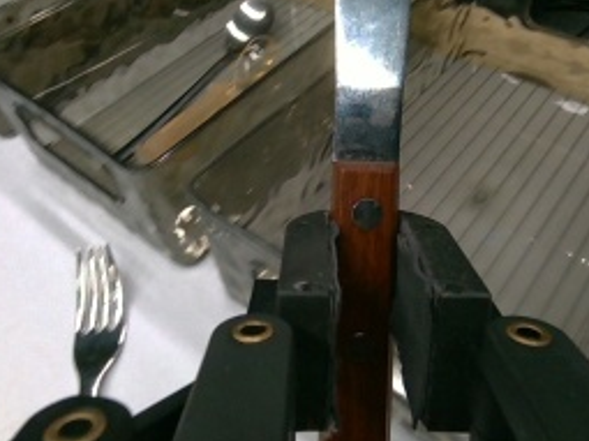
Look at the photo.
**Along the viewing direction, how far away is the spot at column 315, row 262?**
About 80mm

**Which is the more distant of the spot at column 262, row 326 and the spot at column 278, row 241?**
The spot at column 278, row 241

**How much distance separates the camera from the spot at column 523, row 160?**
About 292mm

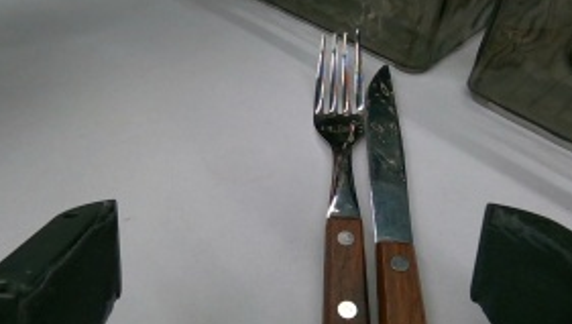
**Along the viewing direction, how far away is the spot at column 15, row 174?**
About 194mm

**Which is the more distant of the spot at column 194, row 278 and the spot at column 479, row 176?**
The spot at column 479, row 176

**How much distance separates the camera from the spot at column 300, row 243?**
About 164mm

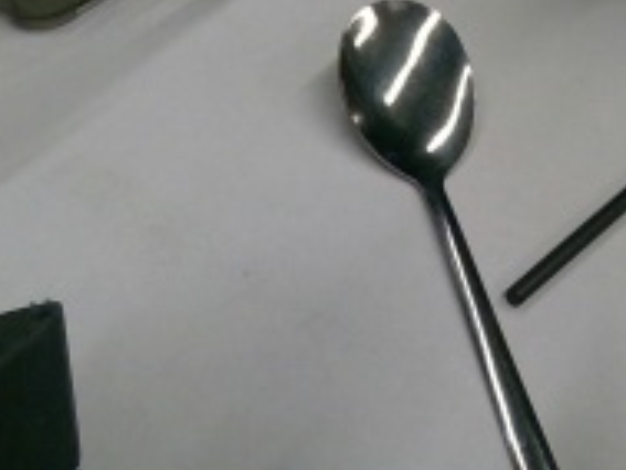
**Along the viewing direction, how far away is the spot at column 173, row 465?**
About 131mm

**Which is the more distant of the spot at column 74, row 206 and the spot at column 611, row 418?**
The spot at column 74, row 206

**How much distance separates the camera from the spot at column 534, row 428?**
About 137mm

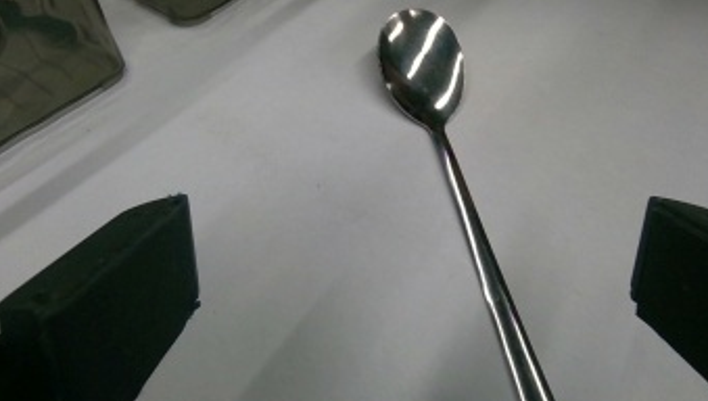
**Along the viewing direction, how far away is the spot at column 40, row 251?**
About 140mm

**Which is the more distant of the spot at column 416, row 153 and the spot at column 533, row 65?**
The spot at column 533, row 65

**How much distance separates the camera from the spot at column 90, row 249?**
About 72mm

